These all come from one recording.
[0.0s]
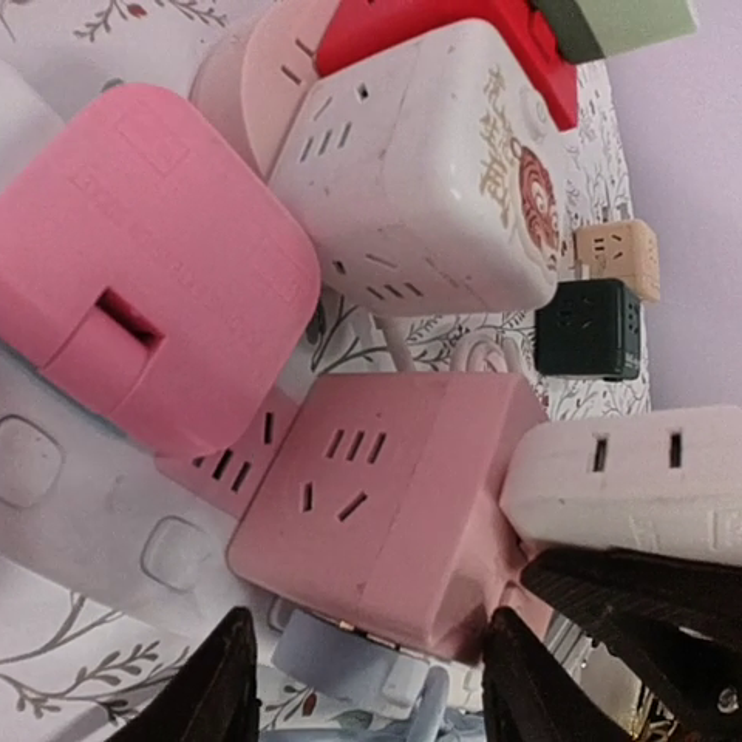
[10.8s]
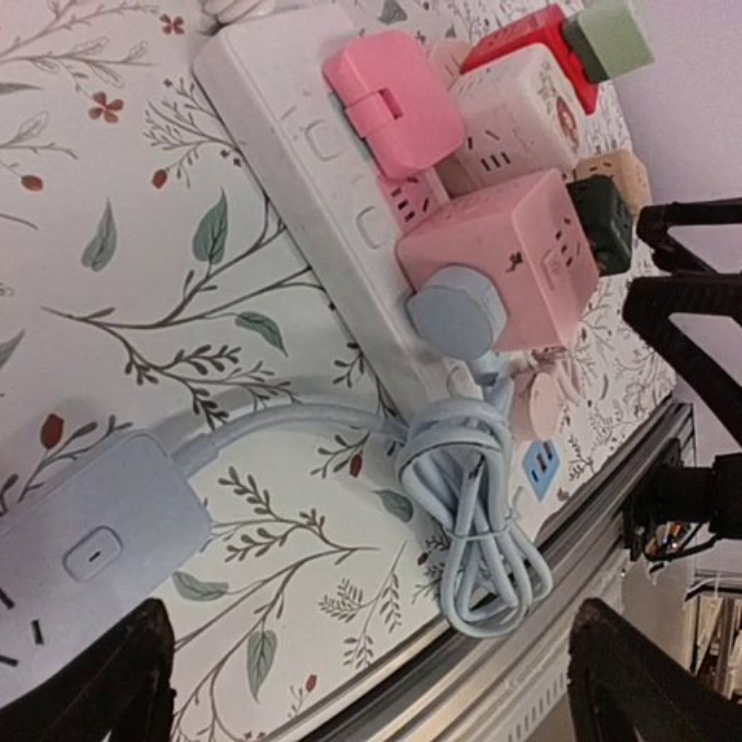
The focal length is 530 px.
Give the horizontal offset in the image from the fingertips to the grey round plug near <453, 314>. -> right: 31 millimetres
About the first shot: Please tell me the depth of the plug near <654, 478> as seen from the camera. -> approx. 71 millimetres
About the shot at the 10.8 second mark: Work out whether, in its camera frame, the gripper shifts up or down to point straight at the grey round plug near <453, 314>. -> up
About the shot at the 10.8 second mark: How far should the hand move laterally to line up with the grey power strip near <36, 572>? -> left: 94 millimetres
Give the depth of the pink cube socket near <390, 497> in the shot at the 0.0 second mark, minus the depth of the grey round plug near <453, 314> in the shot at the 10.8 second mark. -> -97 millimetres
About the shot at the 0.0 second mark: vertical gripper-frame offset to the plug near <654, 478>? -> up: 41 millimetres
